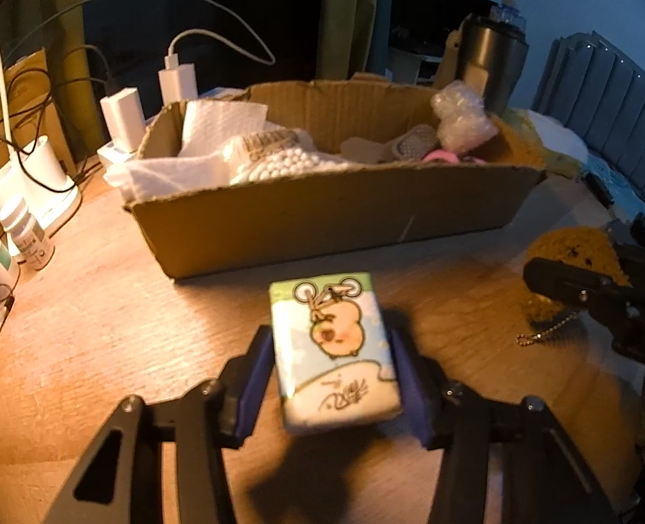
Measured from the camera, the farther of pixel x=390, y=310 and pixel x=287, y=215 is pixel x=390, y=310.
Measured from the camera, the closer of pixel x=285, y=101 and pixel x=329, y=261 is pixel x=329, y=261.
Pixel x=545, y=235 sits 128 millimetres from the camera.
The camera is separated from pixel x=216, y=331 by 137 millimetres.
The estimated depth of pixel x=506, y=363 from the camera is 128 millimetres.
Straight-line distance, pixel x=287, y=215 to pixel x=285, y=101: 124 millimetres.
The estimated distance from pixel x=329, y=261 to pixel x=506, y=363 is 124 millimetres.
